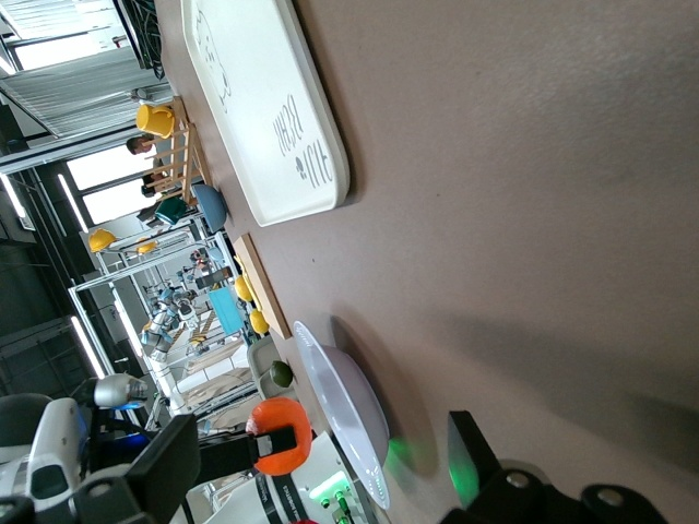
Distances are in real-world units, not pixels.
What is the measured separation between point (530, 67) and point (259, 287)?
34.86 inches

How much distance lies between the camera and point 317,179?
31.7 cm

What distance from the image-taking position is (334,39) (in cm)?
21.3

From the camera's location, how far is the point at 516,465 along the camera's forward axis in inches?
8.57

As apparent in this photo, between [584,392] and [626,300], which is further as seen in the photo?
[584,392]

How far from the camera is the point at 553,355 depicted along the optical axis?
0.515 feet

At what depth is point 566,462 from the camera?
0.578ft

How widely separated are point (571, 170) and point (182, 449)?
0.477 ft

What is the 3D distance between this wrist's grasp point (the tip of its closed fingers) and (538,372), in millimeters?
88

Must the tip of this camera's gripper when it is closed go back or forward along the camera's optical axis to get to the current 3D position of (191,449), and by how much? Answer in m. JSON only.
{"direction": "back", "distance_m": 0.021}

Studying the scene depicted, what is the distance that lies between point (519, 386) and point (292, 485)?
0.776 metres

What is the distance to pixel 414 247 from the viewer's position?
0.225 m

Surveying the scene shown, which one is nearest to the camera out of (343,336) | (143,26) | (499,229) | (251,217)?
(499,229)

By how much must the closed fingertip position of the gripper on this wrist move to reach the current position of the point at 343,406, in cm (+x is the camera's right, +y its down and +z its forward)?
(0.0, 11.6, 35.5)

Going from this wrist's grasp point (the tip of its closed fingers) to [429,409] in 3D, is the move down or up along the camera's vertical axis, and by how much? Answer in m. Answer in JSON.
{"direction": "down", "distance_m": 0.045}

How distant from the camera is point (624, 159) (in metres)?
0.104

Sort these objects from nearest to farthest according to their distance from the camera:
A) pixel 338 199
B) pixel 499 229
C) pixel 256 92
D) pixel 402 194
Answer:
pixel 499 229
pixel 402 194
pixel 338 199
pixel 256 92

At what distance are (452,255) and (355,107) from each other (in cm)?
9.5

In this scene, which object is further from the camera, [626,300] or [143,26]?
[143,26]

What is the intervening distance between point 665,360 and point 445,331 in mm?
121

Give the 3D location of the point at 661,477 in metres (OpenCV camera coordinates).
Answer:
(0.098, 0.068, 0.133)

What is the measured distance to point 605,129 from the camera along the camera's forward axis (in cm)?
10.5

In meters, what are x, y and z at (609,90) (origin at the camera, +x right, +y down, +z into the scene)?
(0.062, -0.042, 0.101)

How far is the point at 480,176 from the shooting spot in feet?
0.508

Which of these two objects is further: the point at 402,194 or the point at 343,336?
the point at 343,336

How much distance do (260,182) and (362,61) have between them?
323mm

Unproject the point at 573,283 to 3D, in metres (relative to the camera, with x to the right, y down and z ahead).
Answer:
(0.071, 0.006, 0.135)
